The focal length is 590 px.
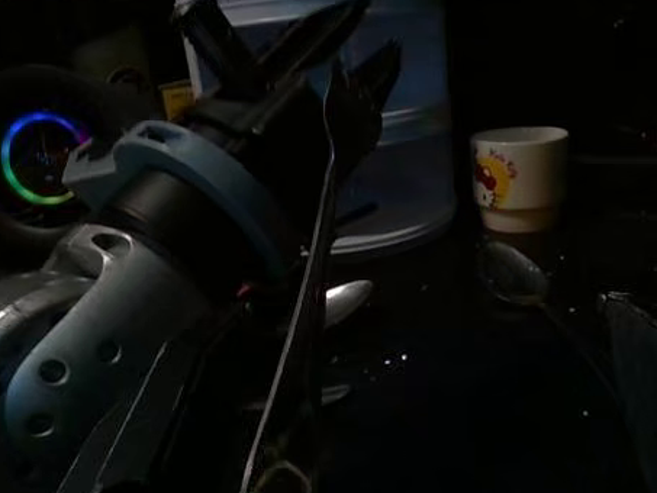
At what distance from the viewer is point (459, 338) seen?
35.3cm

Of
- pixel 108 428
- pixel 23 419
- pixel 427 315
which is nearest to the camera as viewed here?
pixel 108 428

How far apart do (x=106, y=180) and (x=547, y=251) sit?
0.36 m

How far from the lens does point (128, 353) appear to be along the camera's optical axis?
0.15m

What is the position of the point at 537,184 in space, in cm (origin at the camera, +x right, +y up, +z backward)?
(18.2, 5.5, -48.9)

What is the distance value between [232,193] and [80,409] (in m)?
0.07

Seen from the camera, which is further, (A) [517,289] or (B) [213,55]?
(A) [517,289]

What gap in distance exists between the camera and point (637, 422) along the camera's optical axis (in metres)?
0.09

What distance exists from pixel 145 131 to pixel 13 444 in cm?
9.3

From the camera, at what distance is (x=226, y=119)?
19.1 cm

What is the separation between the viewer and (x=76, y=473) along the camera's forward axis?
6.8 cm

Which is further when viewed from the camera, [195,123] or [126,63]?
[126,63]

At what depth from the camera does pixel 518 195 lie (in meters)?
0.50

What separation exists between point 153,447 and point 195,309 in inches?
4.16

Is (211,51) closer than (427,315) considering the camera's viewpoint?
Yes

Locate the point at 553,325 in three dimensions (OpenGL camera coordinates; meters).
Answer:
(0.139, -0.048, -0.350)

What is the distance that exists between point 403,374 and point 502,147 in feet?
0.83

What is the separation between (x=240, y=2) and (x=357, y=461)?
356mm

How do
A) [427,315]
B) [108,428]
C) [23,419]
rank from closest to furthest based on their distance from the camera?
[108,428], [23,419], [427,315]

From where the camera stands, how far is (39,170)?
513 millimetres

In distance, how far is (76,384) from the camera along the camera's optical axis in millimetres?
152

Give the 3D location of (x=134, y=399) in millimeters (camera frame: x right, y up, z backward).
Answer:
(-26, -20, -80)

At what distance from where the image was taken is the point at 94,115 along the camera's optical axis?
0.49 metres
